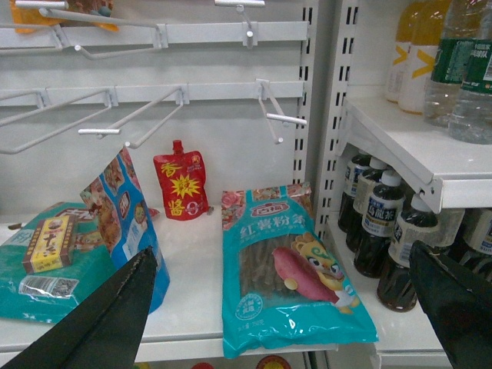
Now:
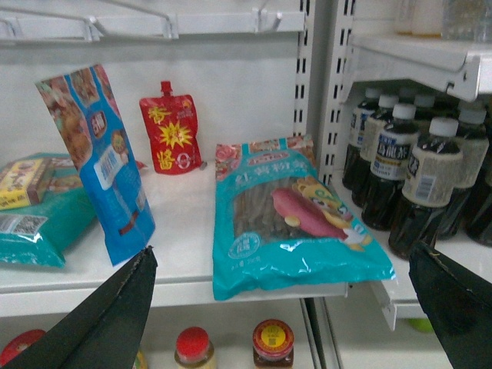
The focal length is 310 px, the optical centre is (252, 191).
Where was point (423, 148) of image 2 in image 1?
[406, 220]
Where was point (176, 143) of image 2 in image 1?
[186, 193]
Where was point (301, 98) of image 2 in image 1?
[300, 149]
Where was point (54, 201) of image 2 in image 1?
[82, 262]
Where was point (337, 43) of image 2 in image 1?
[333, 103]
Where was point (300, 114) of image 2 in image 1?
[300, 163]
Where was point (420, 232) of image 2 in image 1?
[404, 288]
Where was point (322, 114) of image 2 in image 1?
[320, 160]
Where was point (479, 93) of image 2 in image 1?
[442, 208]
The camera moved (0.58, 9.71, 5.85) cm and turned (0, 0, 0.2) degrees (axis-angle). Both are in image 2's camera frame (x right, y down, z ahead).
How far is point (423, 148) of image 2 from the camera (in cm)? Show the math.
In image 1: (406, 220)
Lens distortion: small
With the camera's turn undone = (406, 220) rotated by (0, 0, -0.2) degrees = (406, 219)
Disparity in y = 219 - 148 = 71 px
Pixels from centre = 219 - 191 = 28 px
Depth = (focal length * move down - pixels from centre * move ahead) / disparity = (310 * 9.71 - 28 * 5.85) / 71 = (3010.1 - 163.8) / 71 = 2846.3 / 71 = 40.1 cm
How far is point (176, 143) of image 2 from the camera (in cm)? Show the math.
In image 1: (186, 193)
Lens distortion: small
With the camera's turn undone = (186, 193) rotated by (0, 0, -0.2) degrees = (186, 193)
Disparity in y = 193 - 143 = 50 px
Pixels from centre = 193 - 191 = 2 px
Depth = (focal length * move down - pixels from centre * move ahead) / disparity = (310 * 9.71 - 2 * 5.85) / 50 = (3010.1 - 11.7) / 50 = 2998.4 / 50 = 60.0 cm
